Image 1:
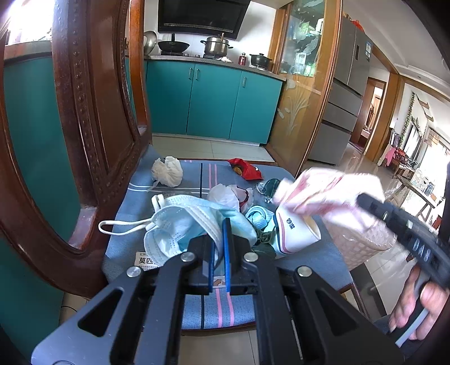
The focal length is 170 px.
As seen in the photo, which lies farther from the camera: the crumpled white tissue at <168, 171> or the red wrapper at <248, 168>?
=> The red wrapper
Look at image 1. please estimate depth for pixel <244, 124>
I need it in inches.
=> 63.8 inches
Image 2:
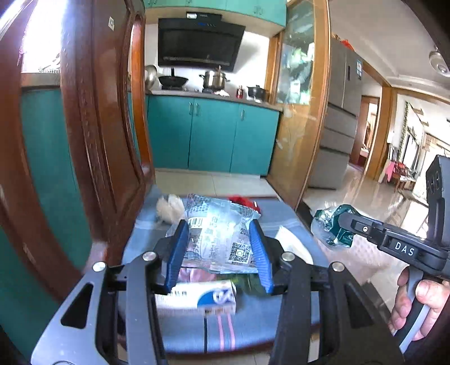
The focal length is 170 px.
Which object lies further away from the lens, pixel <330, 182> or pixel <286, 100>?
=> Pixel <330, 182>
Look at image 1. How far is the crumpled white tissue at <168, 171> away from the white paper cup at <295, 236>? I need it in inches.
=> 10.5 inches
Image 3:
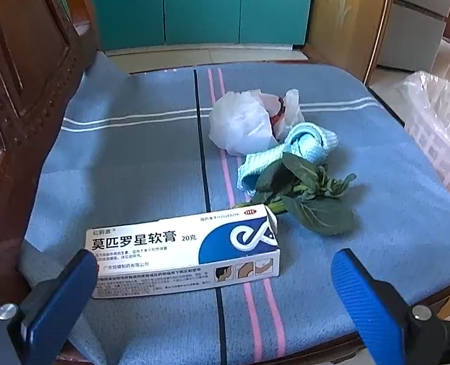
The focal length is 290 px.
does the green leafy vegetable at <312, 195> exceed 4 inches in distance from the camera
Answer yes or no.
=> Yes
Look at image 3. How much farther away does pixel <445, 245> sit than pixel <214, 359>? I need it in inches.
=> 2.4 inches
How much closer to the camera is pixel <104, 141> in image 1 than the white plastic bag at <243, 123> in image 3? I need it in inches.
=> 2.3 inches
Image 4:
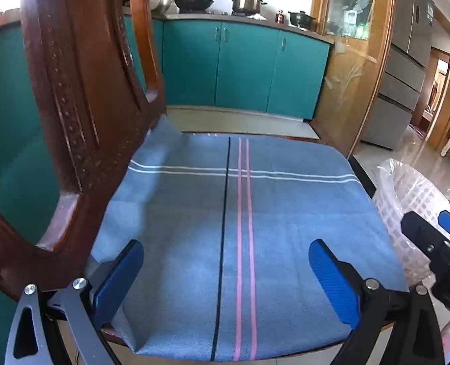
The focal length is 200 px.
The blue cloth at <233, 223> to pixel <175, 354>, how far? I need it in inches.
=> 6.8 inches
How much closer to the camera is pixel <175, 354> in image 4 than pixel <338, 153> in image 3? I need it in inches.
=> 6.6 inches
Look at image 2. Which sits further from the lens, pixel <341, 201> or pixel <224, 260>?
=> Pixel <341, 201>
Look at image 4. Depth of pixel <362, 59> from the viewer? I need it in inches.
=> 33.9 inches
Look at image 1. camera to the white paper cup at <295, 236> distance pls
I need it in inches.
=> 8.5 inches
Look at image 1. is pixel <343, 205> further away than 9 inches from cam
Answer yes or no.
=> No
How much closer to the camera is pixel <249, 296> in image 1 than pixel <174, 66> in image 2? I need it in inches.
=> 54.9 inches
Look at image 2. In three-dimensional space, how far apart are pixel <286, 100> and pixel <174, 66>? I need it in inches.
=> 49.9 inches
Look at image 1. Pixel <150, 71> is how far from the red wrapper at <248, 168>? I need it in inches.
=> 54.4 inches
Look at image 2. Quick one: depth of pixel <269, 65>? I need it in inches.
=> 68.1 inches
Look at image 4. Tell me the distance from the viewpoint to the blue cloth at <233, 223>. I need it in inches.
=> 10.2 inches
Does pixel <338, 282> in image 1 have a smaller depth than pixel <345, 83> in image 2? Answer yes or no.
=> Yes
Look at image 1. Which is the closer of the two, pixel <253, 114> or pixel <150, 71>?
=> Pixel <150, 71>
